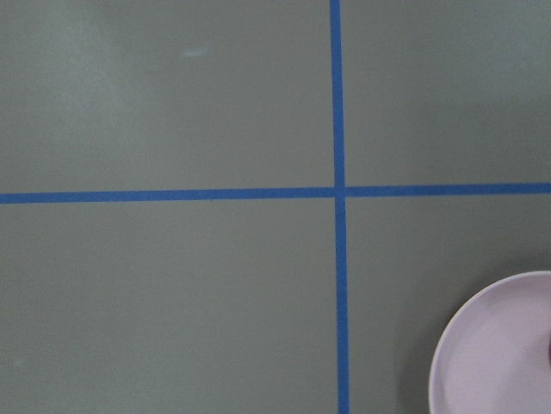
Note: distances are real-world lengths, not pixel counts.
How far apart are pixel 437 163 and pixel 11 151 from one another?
44.4 centimetres

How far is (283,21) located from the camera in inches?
16.91

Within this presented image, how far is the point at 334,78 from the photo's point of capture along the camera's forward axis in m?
0.419

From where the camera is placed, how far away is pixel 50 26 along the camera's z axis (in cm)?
43.9

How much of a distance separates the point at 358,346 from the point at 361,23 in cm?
33.1

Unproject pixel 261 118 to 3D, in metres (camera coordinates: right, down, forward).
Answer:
(-0.015, -0.094, 0.417)

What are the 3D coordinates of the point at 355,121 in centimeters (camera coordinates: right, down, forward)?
(8.2, -9.0, 41.3)

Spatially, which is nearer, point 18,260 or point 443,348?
point 443,348

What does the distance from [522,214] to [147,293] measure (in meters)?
0.378

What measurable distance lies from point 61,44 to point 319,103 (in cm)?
29.0

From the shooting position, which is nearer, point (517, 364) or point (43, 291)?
point (517, 364)

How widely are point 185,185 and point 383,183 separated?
0.660 feet

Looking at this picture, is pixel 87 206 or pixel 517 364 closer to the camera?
pixel 517 364

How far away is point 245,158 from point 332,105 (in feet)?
0.347

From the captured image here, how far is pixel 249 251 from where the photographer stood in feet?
1.306

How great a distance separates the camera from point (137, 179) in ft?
1.355

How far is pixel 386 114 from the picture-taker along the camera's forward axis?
0.412 m

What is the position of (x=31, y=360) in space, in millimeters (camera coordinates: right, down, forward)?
(-240, 150, 392)

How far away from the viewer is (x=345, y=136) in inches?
16.18

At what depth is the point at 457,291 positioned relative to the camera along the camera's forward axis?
38.4 cm

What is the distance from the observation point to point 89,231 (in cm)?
40.7
